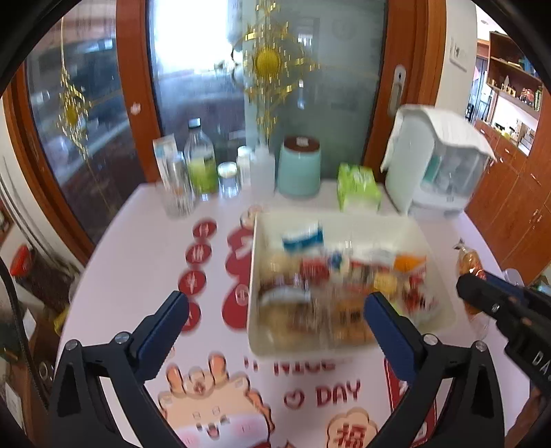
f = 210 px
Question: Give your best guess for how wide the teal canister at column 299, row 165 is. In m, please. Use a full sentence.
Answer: The real width of the teal canister at column 299, row 165 is roughly 0.102 m.

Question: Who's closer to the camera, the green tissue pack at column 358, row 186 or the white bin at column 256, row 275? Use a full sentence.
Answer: Checking the green tissue pack at column 358, row 186 against the white bin at column 256, row 275, the one with less depth is the white bin.

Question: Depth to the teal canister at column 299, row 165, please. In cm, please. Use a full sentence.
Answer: The z-distance from the camera to the teal canister at column 299, row 165 is 46.5 cm.

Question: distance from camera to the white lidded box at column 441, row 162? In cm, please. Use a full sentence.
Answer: The distance between the lens and the white lidded box at column 441, row 162 is 37.9 cm.

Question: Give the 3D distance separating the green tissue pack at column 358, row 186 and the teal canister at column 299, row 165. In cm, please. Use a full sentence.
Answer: In the real scene, the green tissue pack at column 358, row 186 and the teal canister at column 299, row 165 are separated by 14.8 cm, point to point.

